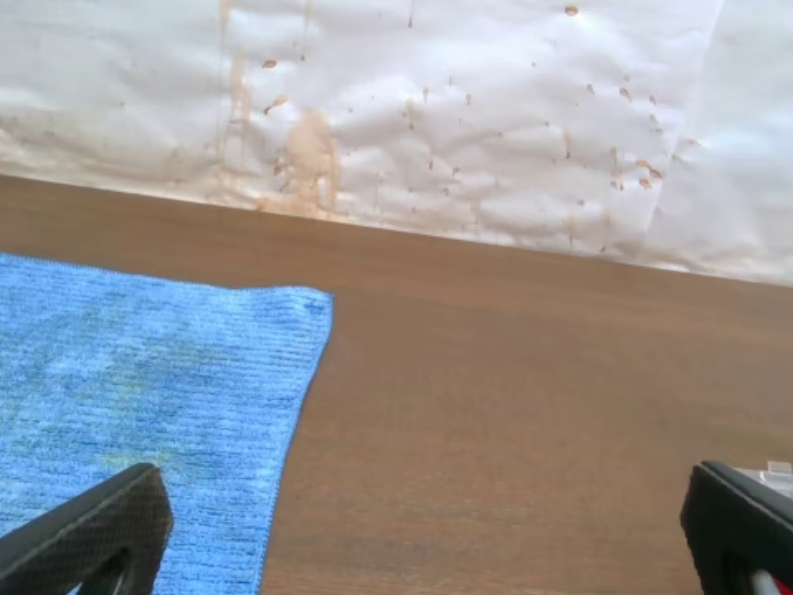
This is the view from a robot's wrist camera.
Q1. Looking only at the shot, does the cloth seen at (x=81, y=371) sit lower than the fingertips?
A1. No.

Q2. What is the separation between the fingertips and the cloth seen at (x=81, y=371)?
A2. Something like 0.326 metres.

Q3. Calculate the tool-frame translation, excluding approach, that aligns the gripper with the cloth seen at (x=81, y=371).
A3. Move the gripper 0.227 metres to the left and 0.120 metres down.

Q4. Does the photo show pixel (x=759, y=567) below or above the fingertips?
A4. Pixel (x=759, y=567) appears below the fingertips in the photo.

